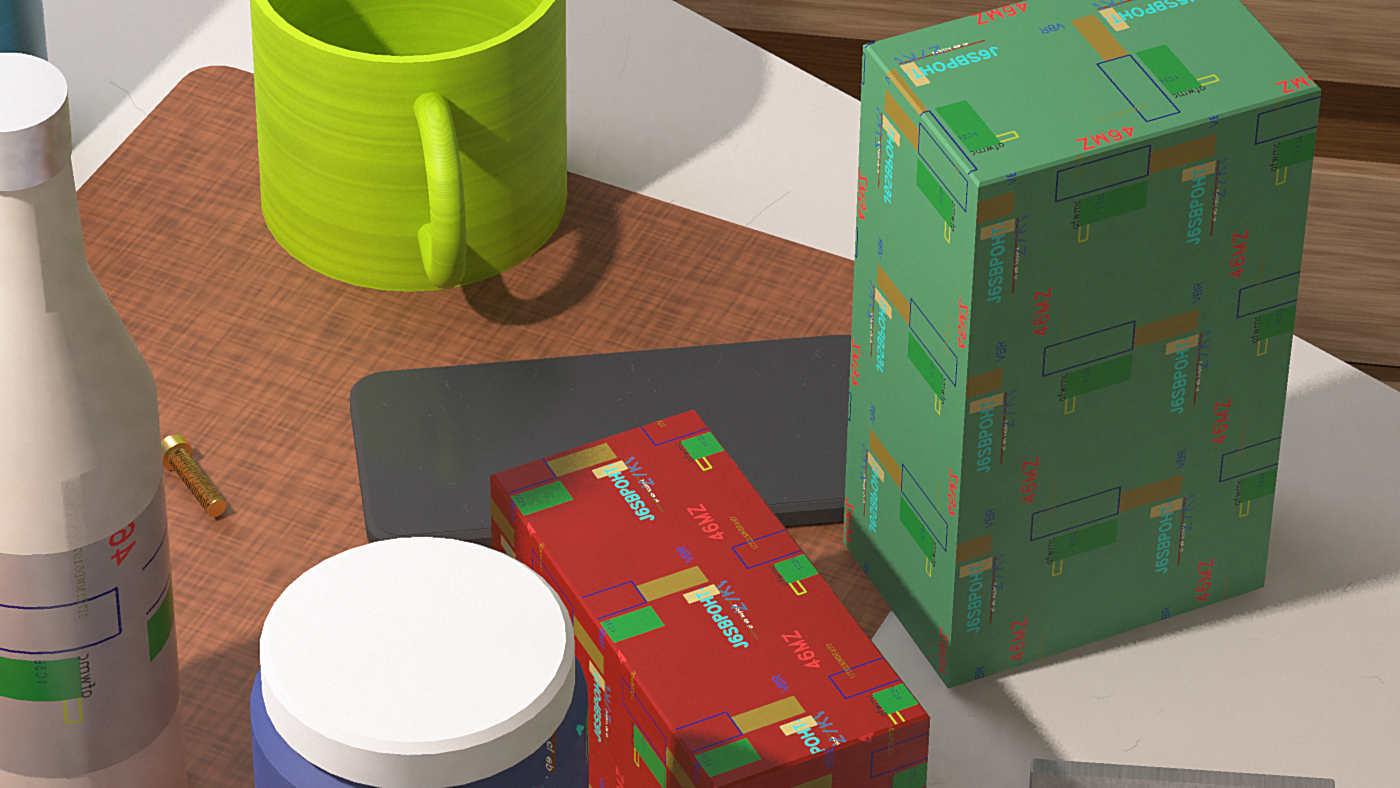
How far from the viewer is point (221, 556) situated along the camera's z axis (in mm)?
1374

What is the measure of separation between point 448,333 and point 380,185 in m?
0.047

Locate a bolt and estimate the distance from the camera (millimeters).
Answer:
[191,474], 1389 millimeters

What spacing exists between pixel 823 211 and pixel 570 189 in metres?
0.076

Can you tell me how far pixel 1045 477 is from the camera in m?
1.302

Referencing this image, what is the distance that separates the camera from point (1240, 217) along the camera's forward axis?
4.179 feet

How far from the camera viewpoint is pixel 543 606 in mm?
1147

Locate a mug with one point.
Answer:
(411, 135)

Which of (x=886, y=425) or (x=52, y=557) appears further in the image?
(x=886, y=425)

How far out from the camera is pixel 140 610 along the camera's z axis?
1233mm

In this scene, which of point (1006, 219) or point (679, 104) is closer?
point (1006, 219)

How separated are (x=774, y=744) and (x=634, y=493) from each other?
0.319 feet

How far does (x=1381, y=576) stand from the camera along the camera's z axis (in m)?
1.374

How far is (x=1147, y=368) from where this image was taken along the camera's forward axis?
1293 mm

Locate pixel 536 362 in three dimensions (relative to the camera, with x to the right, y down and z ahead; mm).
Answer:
(-46, -9, 1425)

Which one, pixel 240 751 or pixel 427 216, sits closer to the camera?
pixel 240 751

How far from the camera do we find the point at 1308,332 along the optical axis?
2.352 meters

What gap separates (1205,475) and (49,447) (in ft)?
1.050

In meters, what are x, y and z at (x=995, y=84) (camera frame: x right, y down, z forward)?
(0.074, -0.077, 1.257)
